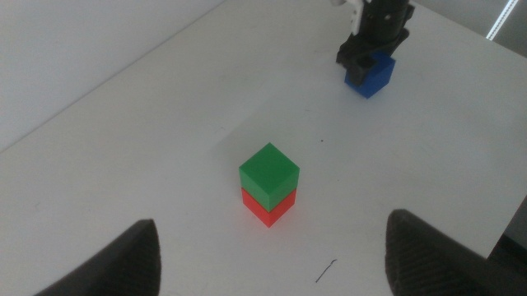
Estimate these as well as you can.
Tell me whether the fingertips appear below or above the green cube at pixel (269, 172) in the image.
below
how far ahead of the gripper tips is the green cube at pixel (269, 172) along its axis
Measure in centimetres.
27.2 cm
